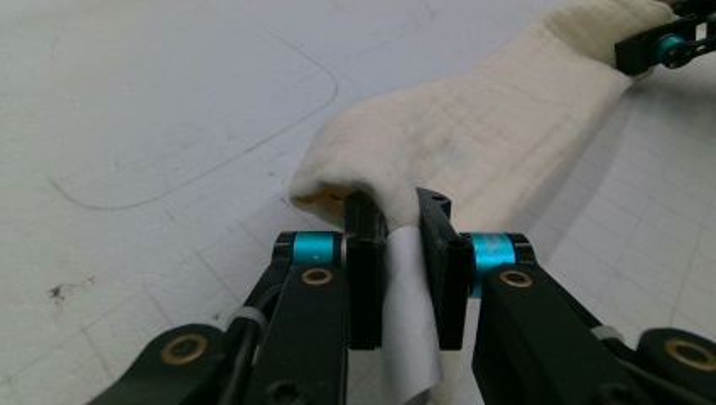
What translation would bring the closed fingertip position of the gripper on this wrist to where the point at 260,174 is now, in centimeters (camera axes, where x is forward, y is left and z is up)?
(4.9, 5.3, 2.0)

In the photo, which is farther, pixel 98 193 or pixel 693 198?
pixel 693 198

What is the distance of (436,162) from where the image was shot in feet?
0.528

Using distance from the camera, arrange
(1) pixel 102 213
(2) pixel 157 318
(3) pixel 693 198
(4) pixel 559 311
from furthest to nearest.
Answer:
(3) pixel 693 198 → (1) pixel 102 213 → (2) pixel 157 318 → (4) pixel 559 311

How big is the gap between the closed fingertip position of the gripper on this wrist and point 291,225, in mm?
50

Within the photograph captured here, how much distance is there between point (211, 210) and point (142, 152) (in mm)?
47

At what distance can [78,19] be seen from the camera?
22.2 centimetres

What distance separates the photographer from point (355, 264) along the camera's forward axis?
0.077 m

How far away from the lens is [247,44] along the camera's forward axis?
226mm

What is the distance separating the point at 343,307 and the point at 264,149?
125 millimetres

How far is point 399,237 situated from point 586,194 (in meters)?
0.135

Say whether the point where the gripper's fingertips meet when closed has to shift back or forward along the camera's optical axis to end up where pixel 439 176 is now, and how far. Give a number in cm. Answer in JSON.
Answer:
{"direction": "forward", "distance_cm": 4.2}

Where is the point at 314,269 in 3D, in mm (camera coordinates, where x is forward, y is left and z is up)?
(71, 8, -13)

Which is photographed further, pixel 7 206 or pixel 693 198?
pixel 693 198

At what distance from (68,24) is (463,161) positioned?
24.3 centimetres

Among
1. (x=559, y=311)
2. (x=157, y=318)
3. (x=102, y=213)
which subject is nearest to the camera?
(x=559, y=311)

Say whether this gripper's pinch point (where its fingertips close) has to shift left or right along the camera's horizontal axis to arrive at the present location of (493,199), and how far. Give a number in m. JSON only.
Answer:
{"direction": "right", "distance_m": 0.046}

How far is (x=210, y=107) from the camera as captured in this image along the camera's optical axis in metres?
0.186

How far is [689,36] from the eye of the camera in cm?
22.0

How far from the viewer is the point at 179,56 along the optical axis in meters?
0.210

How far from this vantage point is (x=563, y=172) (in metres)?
0.186

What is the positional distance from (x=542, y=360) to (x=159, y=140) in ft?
0.567

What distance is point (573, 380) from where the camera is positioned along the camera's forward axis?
5.1 cm

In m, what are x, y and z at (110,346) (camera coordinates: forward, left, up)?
(0.112, 0.076, -0.044)

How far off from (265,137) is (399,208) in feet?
0.347

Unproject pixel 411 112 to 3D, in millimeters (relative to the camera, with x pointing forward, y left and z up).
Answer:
(170, -24, 42)

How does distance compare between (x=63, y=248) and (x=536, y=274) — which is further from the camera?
(x=63, y=248)
